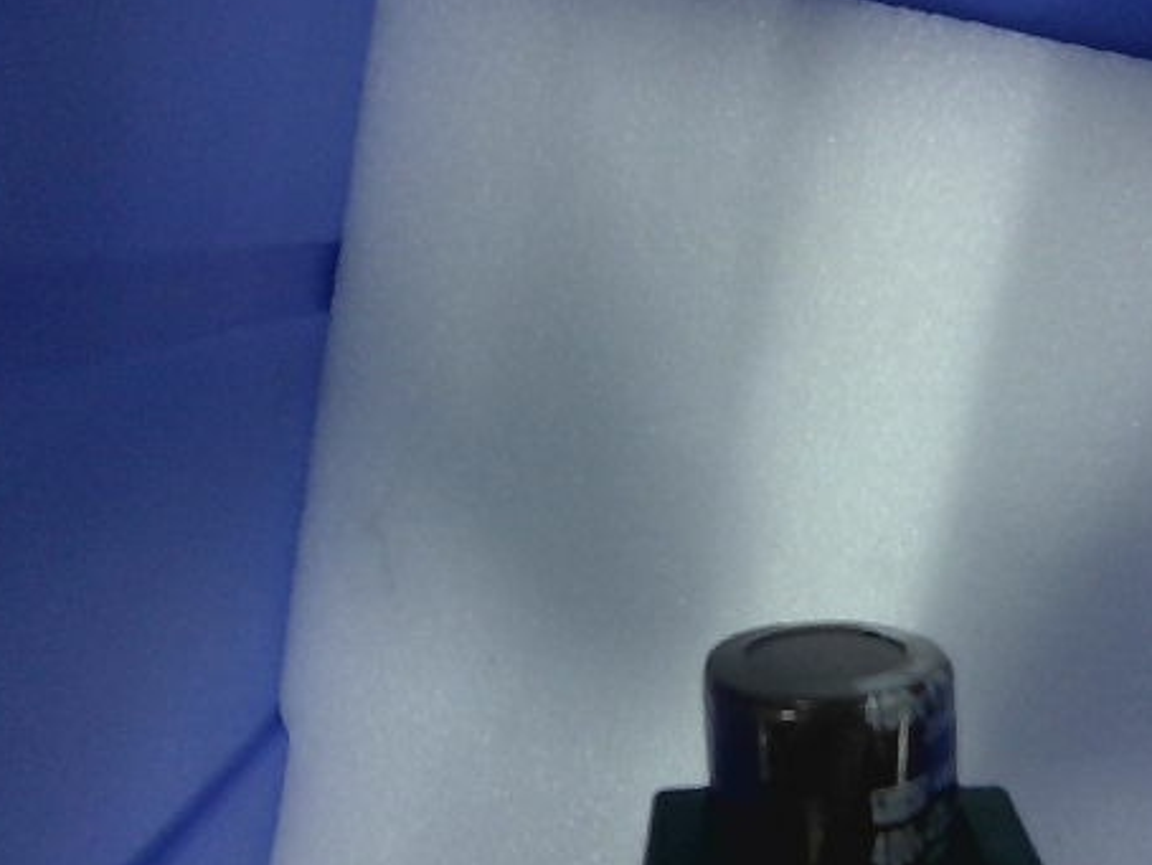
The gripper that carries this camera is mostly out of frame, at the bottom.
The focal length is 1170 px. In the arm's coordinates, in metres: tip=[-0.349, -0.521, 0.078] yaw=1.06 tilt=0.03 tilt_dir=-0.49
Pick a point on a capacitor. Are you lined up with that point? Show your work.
Capacitor: at (833, 792)
Going straight down, the gripper lands at: (830, 859)
Error right in the picture ≈ -0.002 m
Error up in the picture ≈ 0.022 m
Picture right, in the arm's axes = (cos(yaw), sin(yaw)) = (cos(1.06), sin(1.06)) = (0.489, 0.872)
Picture up, in the arm's axes = (-sin(yaw), cos(yaw)) = (-0.872, 0.489)
Move = error right × picture right + error up × picture up = -0.002 × (0.489, 0.872) + 0.022 × (-0.872, 0.489) = (-0.020, 0.009) m
Goal = tip + move = (-0.349, -0.521) + (-0.020, 0.009) = (-0.369, -0.512) m
Length of the move = √((-0.020)² + 0.009²) = 0.022 m
Lined up (within 0.02 m)? 0.022 ≥ 0.02, so no
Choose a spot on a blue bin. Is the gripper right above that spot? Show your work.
Blue bin: at (128, 325)
Going straight down, the gripper lands at: (830, 859)
Error right in the picture ≈ -0.091 m
Error up in the picture ≈ 0.074 m
Picture right, in the arm's axes = (cos(yaw), sin(yaw)) = (cos(1.06), sin(1.06)) = (0.489, 0.872)
Picture up, in the arm's axes = (-sin(yaw), cos(yaw)) = (-0.872, 0.489)
Move = error right × picture right + error up × picture up = -0.091 × (0.489, 0.872) + 0.074 × (-0.872, 0.489) = (-0.109, -0.043) m
Goal = tip + move = (-0.349, -0.521) + (-0.109, -0.043) = (-0.458, -0.564) m
Length of the move = √((-0.109)² + (-0.043)²) = 0.117 m
Lined up (within 0.02 m)? 0.117 ≥ 0.02, so no
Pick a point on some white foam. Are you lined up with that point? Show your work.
White foam: at (762, 277)
Going straight down, the gripper lands at: (830, 859)
Error right in the picture ≈ -0.008 m
Error up in the picture ≈ 0.079 m
Picture right, in the arm's axes = (cos(yaw), sin(yaw)) = (cos(1.06), sin(1.06)) = (0.489, 0.872)
Picture up, in the arm's axes = (-sin(yaw), cos(yaw)) = (-0.872, 0.489)
Move = error right × picture right + error up × picture up = -0.008 × (0.489, 0.872) + 0.079 × (-0.872, 0.489) = (-0.073, 0.032) m
Goal = tip + move = (-0.349, -0.521) + (-0.073, 0.032) = (-0.422, -0.489) m
Length of the move = √((-0.073)² + 0.032²) = 0.080 m
Lined up (within 0.02 m)? 0.080 ≥ 0.02, so no
